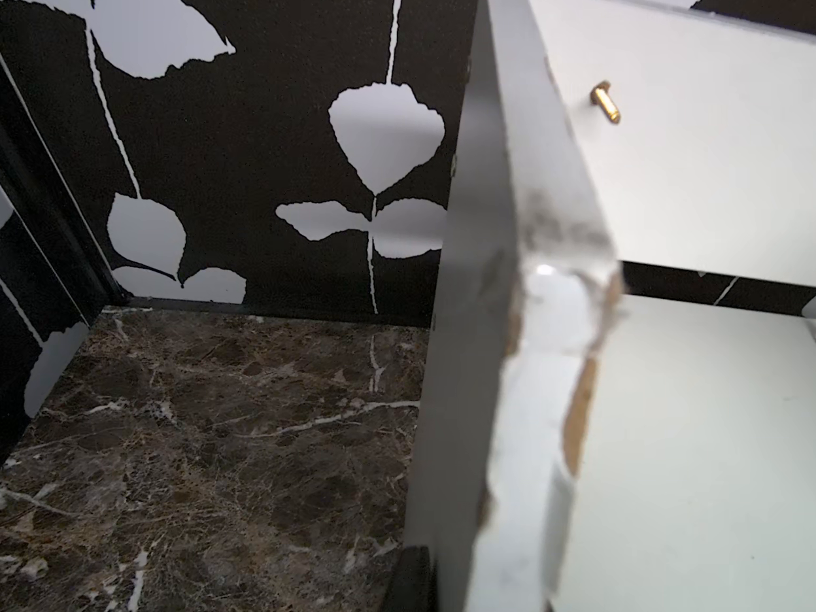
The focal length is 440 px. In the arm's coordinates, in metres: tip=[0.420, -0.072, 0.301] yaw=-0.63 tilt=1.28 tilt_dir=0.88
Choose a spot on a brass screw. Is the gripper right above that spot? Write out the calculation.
Brass screw: pixel (602, 99)
Spot straight below the gripper: (467, 566)
Gap right in the image ≈ 0.032 m
Gap up in the image ≈ 0.109 m
Image right, in the arm's axes = (cos(yaw), sin(yaw)) = (cos(-0.63), sin(-0.63)) = (0.808, -0.589)
Image up, in the arm's axes = (-sin(yaw), cos(yaw)) = (0.589, 0.808)
Move = gap right × image right + gap up × image up = 0.032 × (0.808, -0.589) + 0.109 × (0.589, 0.808) = (0.090, 0.069) m
New position = tip + move = (0.420, -0.072) + (0.090, 0.069) = (0.510, -0.003) m
Length of the move = √(0.090² + 0.069²) = 0.113 m
Lined up (within 0.02 m)? 0.113 ≥ 0.02, so no
